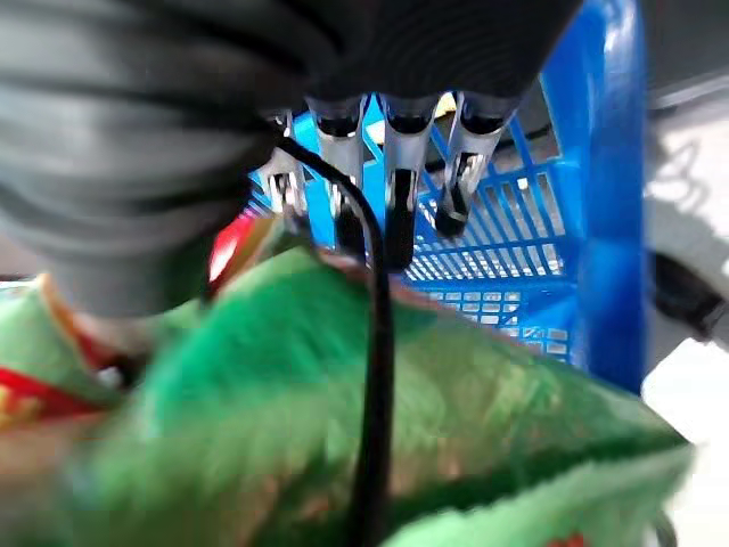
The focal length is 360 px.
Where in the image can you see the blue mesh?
(501, 262)

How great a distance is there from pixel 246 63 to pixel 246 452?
8.4cm

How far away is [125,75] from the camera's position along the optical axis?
0.060 meters

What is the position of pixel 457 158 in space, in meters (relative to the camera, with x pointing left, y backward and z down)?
(-0.042, -0.137, -0.050)

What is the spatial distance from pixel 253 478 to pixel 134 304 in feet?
0.203

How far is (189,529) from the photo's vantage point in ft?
0.262

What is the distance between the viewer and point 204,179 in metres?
0.083

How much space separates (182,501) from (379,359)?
0.056 m

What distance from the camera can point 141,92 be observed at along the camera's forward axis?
64 mm

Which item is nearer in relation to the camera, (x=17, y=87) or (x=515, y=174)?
(x=17, y=87)

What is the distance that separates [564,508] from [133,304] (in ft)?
0.444

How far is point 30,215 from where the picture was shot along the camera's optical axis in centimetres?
8.3

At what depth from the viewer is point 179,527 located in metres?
0.080

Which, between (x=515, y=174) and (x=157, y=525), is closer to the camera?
(x=157, y=525)

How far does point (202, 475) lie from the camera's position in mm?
85

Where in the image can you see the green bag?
[343, 433]

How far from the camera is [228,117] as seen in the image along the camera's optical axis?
7.5 centimetres

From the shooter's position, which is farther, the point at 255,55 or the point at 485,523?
the point at 485,523

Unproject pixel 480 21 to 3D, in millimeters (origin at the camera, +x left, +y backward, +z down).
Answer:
(-24, -65, -49)
